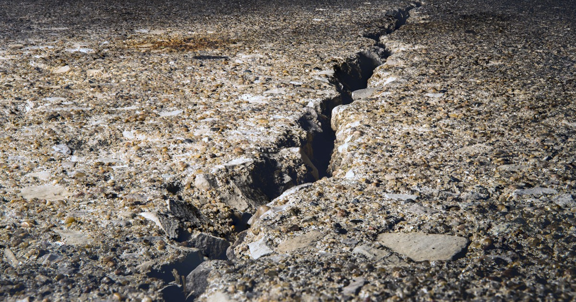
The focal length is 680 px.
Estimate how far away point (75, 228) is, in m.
0.492
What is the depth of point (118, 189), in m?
0.541
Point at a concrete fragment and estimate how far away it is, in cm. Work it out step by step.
Position in the image: (424, 245)
Edges: (377, 239), (464, 247)
Size in pixels = sqrt((464 - 377)**2 + (247 - 239)**2) = 87 px
Physical size ~ 6.0 cm
Distance from the camera = focal length * physical size / size in pixels = 680 * 6.0 / 87 = 46.9 cm
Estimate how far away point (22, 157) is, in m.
0.583
